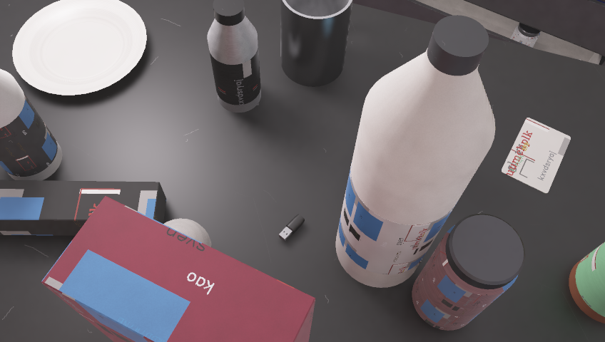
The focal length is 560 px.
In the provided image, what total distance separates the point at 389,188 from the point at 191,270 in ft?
0.465

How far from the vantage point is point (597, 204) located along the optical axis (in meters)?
0.607

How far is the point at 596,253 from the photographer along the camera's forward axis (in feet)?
1.713

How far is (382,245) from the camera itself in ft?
1.520

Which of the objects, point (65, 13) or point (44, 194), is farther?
point (65, 13)

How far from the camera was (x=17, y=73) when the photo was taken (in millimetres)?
671

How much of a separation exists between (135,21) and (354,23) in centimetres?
27.4

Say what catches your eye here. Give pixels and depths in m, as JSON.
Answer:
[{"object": "card", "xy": [536, 154], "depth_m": 0.634}, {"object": "bottle", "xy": [234, 56], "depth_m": 0.567}, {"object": "jar", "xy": [468, 271], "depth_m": 0.419}]

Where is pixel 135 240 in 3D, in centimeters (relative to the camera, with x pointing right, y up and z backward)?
(-10.4, -4.4, -35.3)

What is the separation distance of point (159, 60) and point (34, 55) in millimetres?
146

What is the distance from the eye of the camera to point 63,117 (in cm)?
64.3

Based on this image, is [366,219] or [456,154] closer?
[456,154]

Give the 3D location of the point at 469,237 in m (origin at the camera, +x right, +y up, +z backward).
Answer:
(0.129, -0.051, -0.433)

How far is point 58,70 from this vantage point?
0.670 metres

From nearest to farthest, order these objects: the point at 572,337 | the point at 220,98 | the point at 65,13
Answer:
the point at 572,337
the point at 220,98
the point at 65,13

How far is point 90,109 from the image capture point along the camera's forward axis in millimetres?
649

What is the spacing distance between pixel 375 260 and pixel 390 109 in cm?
18.8

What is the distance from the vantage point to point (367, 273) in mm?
528
